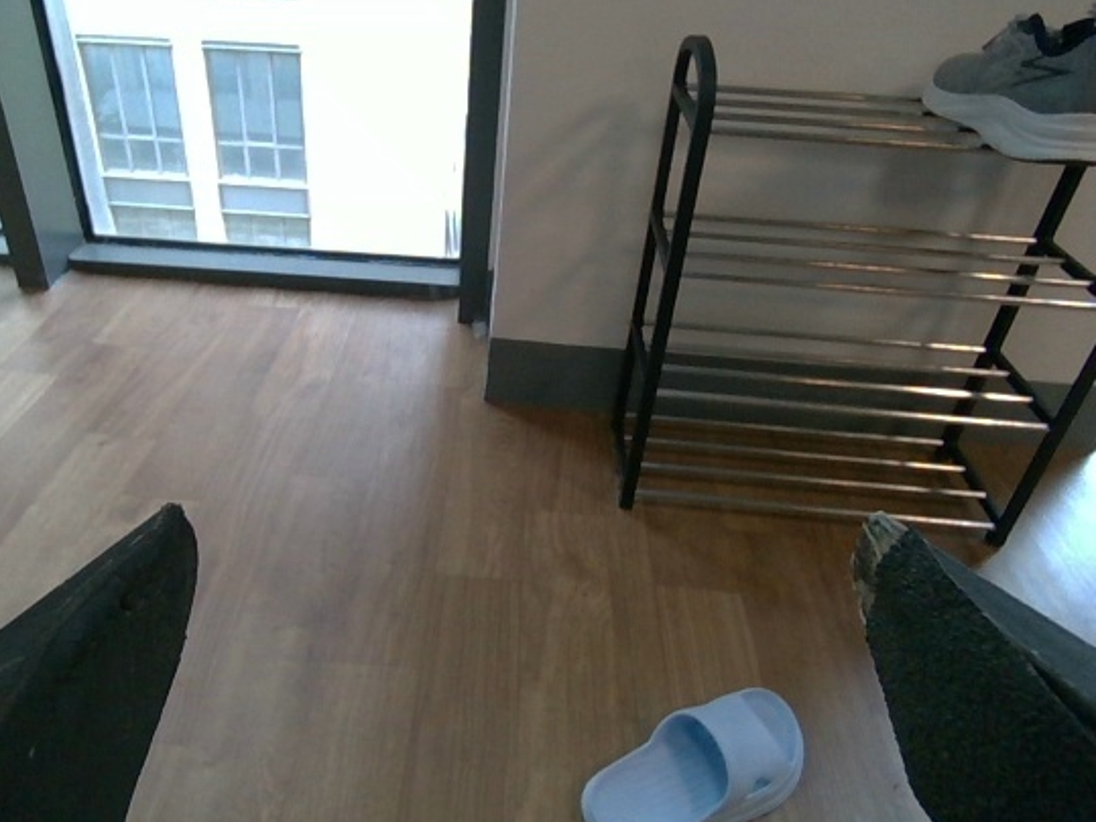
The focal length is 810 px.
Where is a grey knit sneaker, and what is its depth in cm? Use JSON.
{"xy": [1025, 92], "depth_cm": 70.7}
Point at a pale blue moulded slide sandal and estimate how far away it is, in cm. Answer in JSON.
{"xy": [718, 764], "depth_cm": 67.5}
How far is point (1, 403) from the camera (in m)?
1.18
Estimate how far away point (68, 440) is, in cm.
110.7
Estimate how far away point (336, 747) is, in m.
0.72
